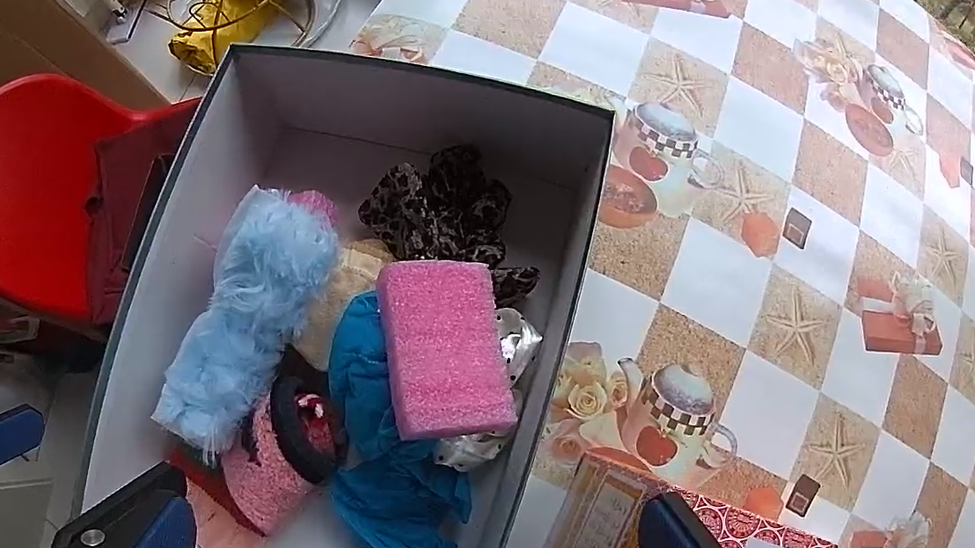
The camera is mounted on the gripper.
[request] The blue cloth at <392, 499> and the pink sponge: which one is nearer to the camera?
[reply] the pink sponge
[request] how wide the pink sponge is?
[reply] Best guess: 44 mm.
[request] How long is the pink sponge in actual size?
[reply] That's around 69 mm.
